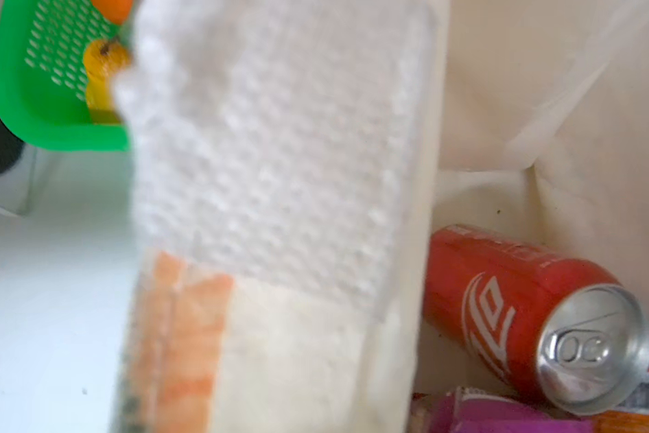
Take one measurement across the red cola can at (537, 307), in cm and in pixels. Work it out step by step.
True span ≈ 5.9 cm
Endpoints: (514, 388), (554, 253)
Span in pixels = sqrt((554 - 514)^2 + (388 - 253)^2) = 141 px
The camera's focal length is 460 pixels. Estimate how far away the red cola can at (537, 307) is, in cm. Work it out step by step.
Distance = focal length * true span / span in pixels = 460 * 5.9 / 141 = 19.2 cm
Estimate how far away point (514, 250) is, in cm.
23.0
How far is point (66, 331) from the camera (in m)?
0.37
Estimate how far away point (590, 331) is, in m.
0.19
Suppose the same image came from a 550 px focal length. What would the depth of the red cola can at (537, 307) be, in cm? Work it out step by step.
Distance = focal length * true span / span in pixels = 550 * 5.9 / 141 = 23.0 cm
